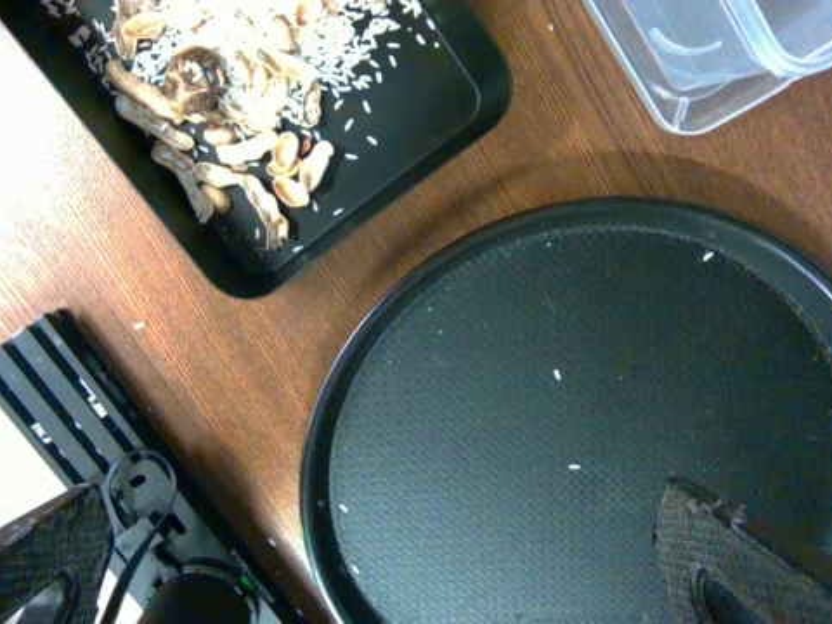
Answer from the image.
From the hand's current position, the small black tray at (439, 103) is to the right.
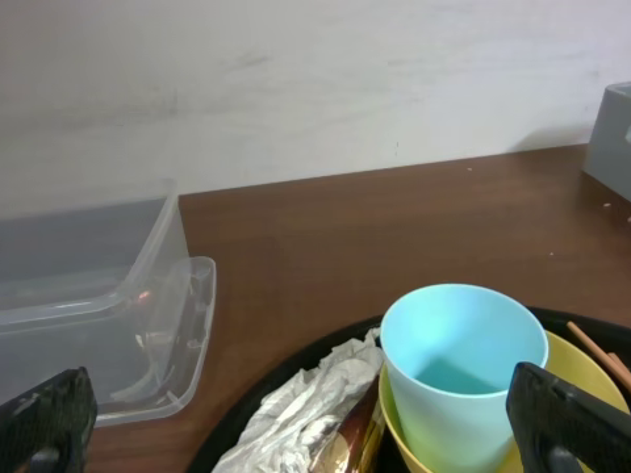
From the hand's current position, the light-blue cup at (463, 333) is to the right.
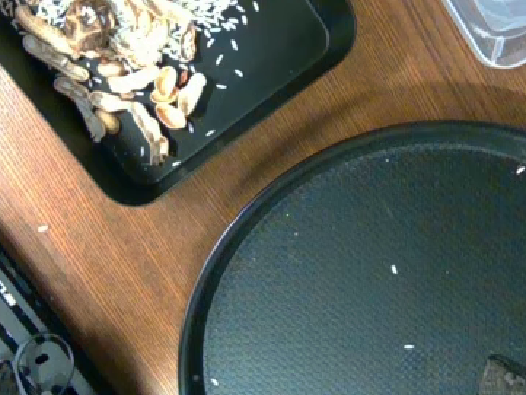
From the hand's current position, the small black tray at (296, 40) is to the right.
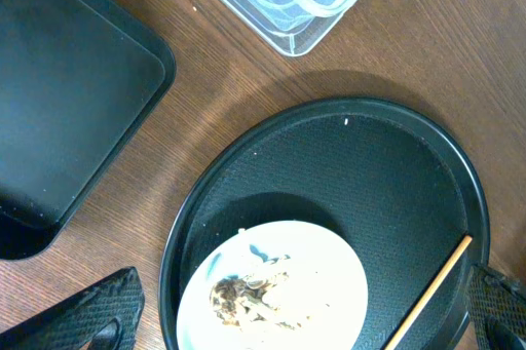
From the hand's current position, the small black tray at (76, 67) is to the left.
